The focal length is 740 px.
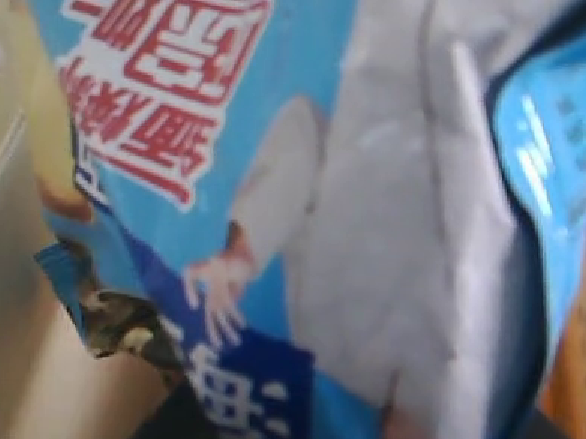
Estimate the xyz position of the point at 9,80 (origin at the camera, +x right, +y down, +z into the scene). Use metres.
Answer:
(-0.112, -0.056, 0.304)

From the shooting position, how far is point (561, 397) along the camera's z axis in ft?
0.827

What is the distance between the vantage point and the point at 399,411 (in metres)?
0.068

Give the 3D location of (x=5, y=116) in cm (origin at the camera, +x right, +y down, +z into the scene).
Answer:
(-11.9, -4.3, 32.0)

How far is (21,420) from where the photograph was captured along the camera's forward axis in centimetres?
21.1

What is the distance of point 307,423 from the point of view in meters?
0.073

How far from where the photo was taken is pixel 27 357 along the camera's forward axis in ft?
0.698

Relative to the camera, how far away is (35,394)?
0.713 feet

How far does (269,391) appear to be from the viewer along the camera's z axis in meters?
0.073

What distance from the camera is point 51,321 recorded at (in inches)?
8.79

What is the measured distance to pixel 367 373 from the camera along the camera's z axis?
0.223 feet

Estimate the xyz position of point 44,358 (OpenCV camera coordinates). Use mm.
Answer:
(-71, 40, 221)
